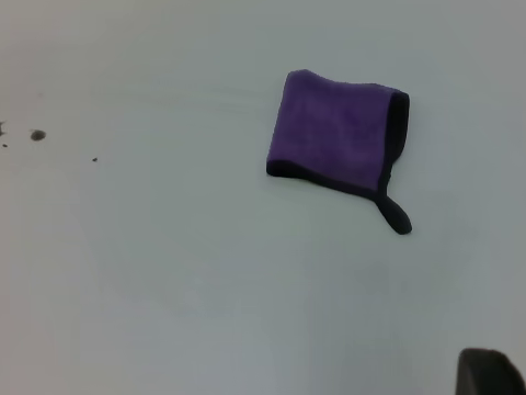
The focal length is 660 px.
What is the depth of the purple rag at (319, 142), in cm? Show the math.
Physical size: about 11.0 cm
Endpoints: (273, 131), (395, 160)
Size in the image = sqrt((395 - 273)^2 + (160 - 131)^2) = 125 px
Depth = focal length * physical size / size in the image = 660 * 11.0 / 125 = 58.1 cm
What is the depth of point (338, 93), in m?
0.610
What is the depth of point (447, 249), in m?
0.550
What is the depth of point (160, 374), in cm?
49.1
